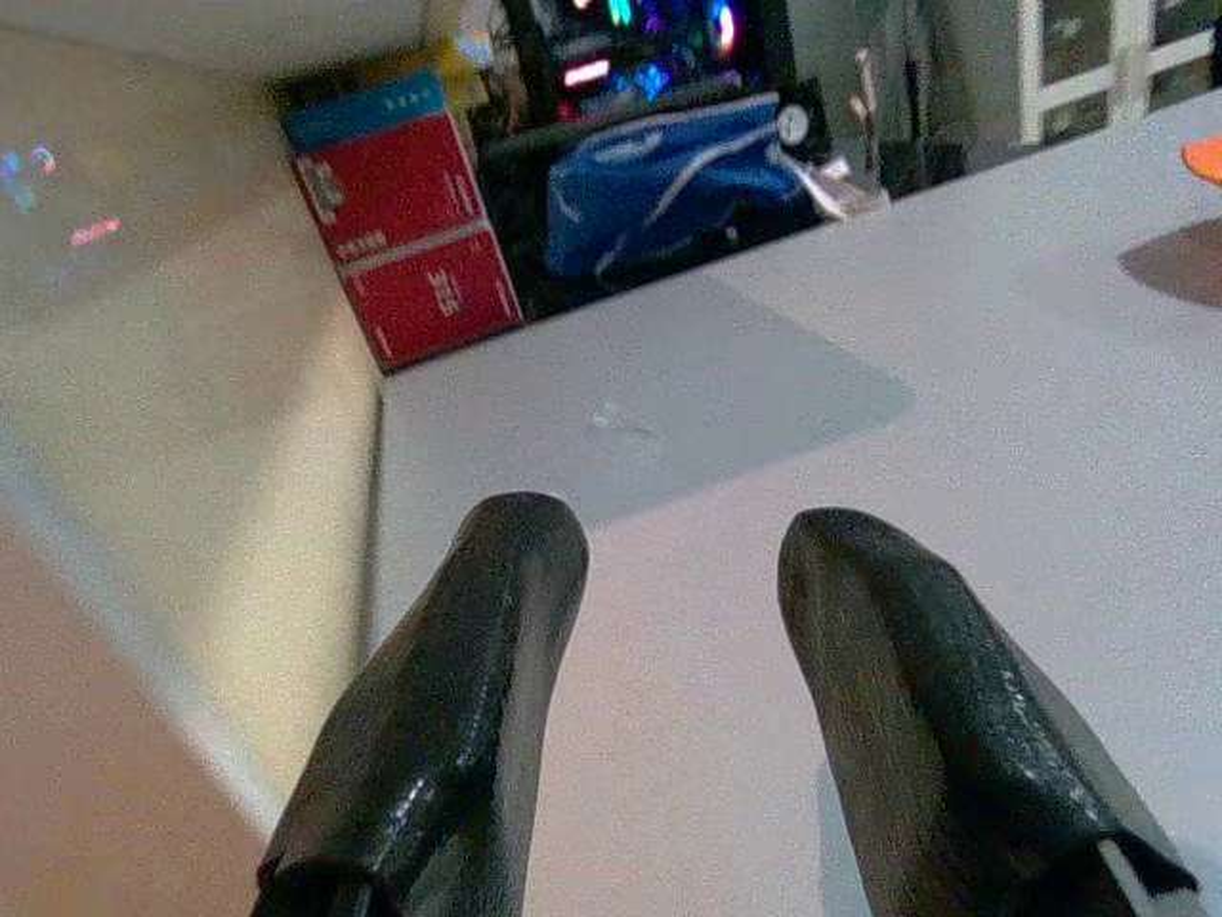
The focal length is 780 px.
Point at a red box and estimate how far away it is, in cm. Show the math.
Position in the image: (426, 297)
Opposite edges: (414, 245), (450, 348)
Span in pixels = √((450 − 414)² + (348 − 245)²) = 109 px
Actual span ≈ 9.9 cm
Distance from the camera = focal length × actual span ÷ span in pixels = 780 × 9.9 ÷ 109 = 70.8 cm
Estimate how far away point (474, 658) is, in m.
0.066
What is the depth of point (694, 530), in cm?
37.2
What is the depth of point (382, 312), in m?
0.714
